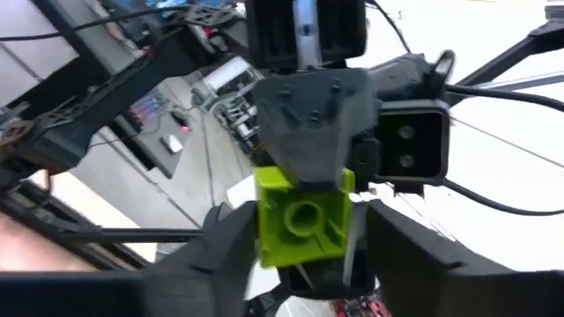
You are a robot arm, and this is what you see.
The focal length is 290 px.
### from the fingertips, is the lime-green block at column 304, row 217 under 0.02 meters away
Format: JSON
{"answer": true}

